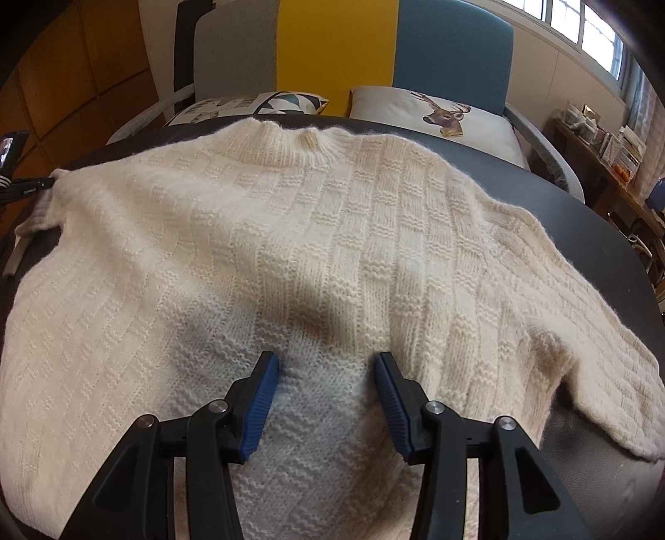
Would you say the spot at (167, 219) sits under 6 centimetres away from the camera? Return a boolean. false
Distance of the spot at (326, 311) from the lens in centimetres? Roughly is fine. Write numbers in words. twelve centimetres
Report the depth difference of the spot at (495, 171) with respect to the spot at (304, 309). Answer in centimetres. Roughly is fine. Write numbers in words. twelve centimetres
